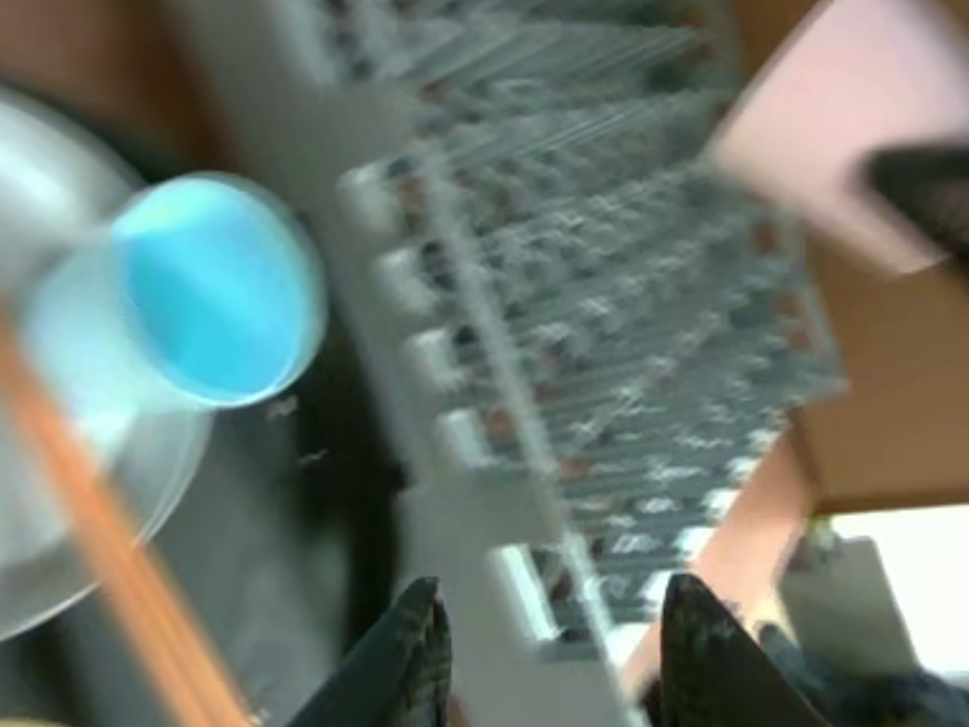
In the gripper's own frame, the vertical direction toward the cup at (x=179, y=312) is down.
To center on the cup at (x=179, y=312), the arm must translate left.
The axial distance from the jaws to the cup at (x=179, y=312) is 0.209 meters.
